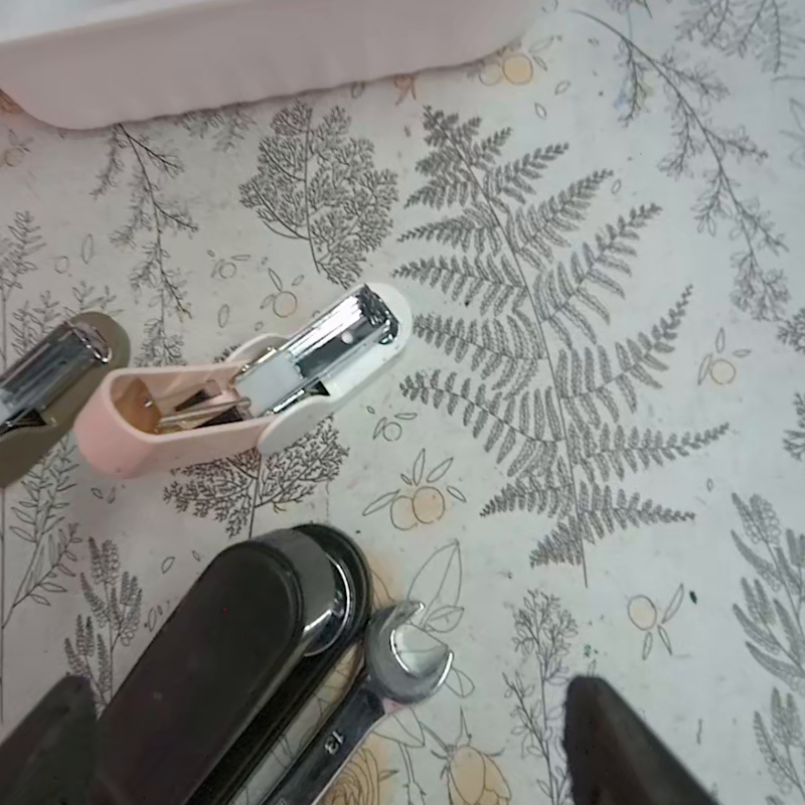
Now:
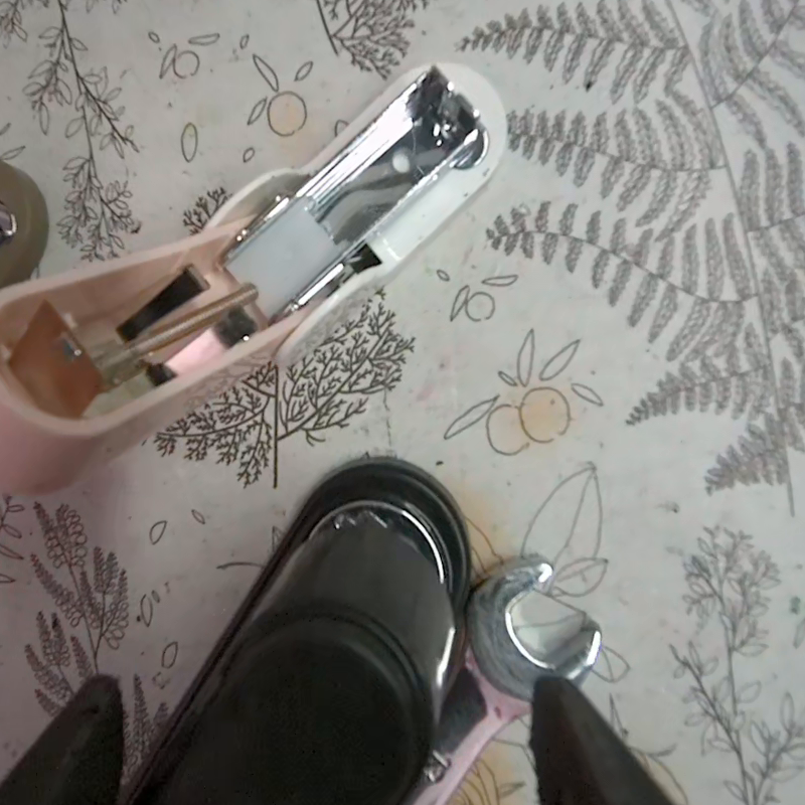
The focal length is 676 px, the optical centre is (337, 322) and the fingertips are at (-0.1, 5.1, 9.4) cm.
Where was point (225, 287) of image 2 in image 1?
[232, 397]
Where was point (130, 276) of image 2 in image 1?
[180, 378]
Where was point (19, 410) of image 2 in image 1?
[122, 424]
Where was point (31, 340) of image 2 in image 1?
[129, 394]
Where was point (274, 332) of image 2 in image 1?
[260, 421]
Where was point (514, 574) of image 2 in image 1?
[400, 608]
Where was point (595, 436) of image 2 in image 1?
[459, 522]
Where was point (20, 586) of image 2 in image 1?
[69, 595]
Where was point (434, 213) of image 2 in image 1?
[364, 369]
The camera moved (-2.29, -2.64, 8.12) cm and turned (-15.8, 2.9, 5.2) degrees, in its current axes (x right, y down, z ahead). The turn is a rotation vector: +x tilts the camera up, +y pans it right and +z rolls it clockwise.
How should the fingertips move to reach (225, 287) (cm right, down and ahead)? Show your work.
Match in image 1: (232, 397)
Lens distortion: small, but non-square pixels can throw off triangulation
Depth ≈ 12.0 cm
Right of the camera = (x - centre x) × depth / focal length = (225 - 337) × 12.0 / 676 = -2.0 cm
Down from the camera = (y - centre y) × depth / focal length = (287 - 322) × 12.0 / 676 = -0.6 cm
From the fingertips = (right, down, depth) - fingertips = (-2.0, -0.6, 12.0) - (-0.1, 5.1, 9.4) = (-1.9, -5.7, 2.6) cm
Between the fingers? no
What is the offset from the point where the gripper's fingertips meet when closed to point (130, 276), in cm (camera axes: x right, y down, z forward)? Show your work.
Match in image 1: (180, 378)
Lens distortion: small, but non-square pixels can throw off triangulation
Depth ≈ 10.5 cm
Right of the camera = (x - centre x) × depth / focal length = (130 - 337) × 10.5 / 676 = -3.2 cm
Down from the camera = (y - centre y) × depth / focal length = (276 - 322) × 10.5 / 676 = -0.7 cm
From the fingertips = (right, down, depth) - fingertips = (-3.2, -0.7, 10.5) - (-0.1, 5.1, 9.4) = (-3.1, -5.8, 1.1) cm
Between the fingers? no
